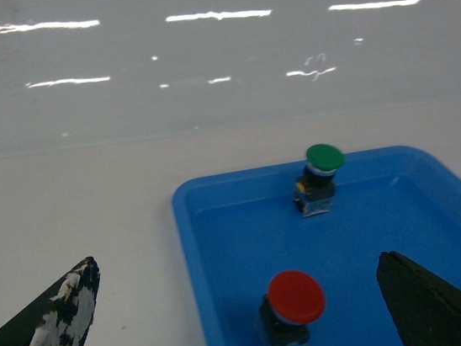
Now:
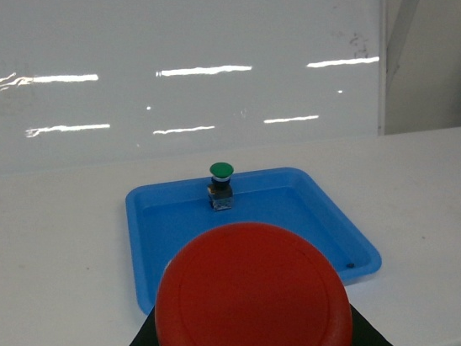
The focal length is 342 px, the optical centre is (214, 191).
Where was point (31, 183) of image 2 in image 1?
[26, 170]
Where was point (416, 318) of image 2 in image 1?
out of view
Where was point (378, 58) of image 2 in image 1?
out of view
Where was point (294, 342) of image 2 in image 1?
on the gripper
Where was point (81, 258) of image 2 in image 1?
[111, 307]
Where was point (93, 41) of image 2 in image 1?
out of view
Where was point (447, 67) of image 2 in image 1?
out of view
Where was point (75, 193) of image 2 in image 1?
[91, 186]
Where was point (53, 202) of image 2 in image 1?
[60, 202]
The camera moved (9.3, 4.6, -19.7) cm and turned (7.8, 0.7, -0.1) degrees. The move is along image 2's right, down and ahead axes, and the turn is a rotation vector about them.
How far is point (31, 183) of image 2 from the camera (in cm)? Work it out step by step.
Same point in image 1: (26, 170)
Lens distortion: small
With the camera's turn undone = (26, 170) rotated by (-7.8, -0.7, 0.1) degrees = (20, 216)
Parallax in y = 216 - 183 = 33 px
Pixels from centre = 216 - 191 = 25 px
Depth = (focal length × move down - pixels from centre × move ahead) / parallax = (342 × 4.6 - 25 × (-19.7)) / 33 = (1573.2 - (-492.5)) / 33 = 2065.7 / 33 = 62.6 cm
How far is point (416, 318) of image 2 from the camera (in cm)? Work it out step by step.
Same point in image 1: out of view, so can't triangulate
Estimated depth ≈ 42.4 cm
